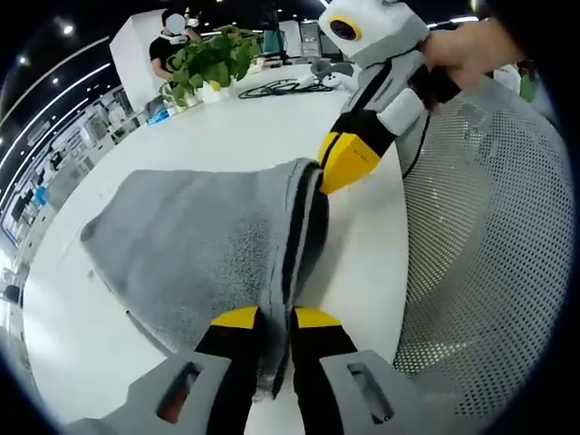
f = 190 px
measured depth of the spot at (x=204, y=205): 7.0 in
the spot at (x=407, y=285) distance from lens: 4.7 in
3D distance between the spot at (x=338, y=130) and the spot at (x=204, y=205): 5.6 in
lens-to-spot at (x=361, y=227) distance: 6.2 in
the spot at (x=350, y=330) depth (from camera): 4.2 in
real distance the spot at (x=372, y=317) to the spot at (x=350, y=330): 0.7 in
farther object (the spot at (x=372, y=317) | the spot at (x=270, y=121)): the spot at (x=270, y=121)
